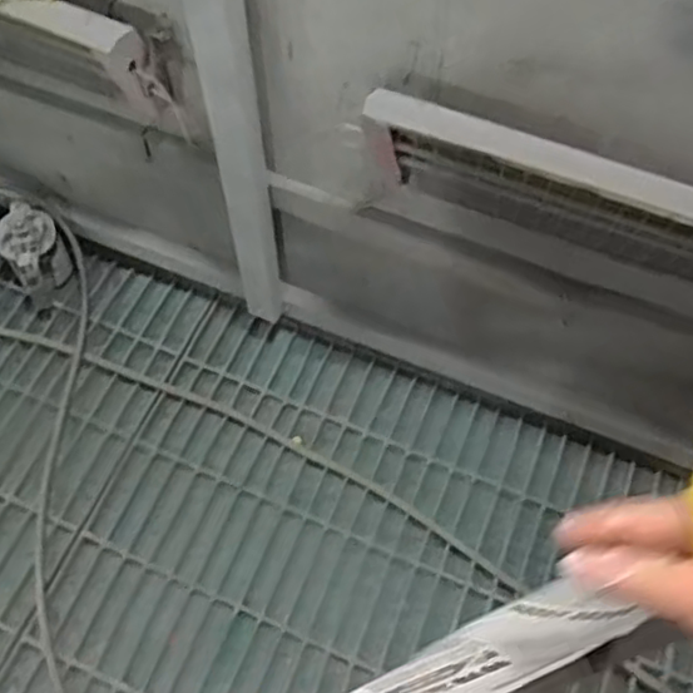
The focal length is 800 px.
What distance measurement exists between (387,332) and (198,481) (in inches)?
17.20

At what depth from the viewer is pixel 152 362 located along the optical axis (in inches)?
62.01

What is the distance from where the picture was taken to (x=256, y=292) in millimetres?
1414

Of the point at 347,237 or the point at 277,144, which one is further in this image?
the point at 347,237

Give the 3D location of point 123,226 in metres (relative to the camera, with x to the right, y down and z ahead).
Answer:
(-0.427, -0.231, 1.527)

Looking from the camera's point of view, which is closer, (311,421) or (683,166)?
(683,166)

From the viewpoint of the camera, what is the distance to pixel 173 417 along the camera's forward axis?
1519 mm

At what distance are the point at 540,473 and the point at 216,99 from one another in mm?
897

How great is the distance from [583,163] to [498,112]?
12.2 cm

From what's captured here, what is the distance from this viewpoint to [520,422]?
59.17 inches

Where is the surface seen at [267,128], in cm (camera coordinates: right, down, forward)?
(-10.8, -30.0, 108.9)

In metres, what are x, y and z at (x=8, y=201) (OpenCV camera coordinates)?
(-0.675, -0.290, 1.587)

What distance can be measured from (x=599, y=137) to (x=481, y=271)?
0.36 metres

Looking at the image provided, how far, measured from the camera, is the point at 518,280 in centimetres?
118.5

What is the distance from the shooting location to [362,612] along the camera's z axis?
138.3 cm

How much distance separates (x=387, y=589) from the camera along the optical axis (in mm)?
1393

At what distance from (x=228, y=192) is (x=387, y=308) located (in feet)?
1.26

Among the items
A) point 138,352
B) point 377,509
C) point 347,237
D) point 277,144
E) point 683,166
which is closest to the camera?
point 683,166

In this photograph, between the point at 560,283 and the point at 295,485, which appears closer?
the point at 560,283

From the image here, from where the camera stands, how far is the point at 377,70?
0.92m

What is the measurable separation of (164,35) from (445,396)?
832mm

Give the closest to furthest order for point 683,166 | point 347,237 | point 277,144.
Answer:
point 683,166
point 277,144
point 347,237

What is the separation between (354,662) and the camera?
1.35m
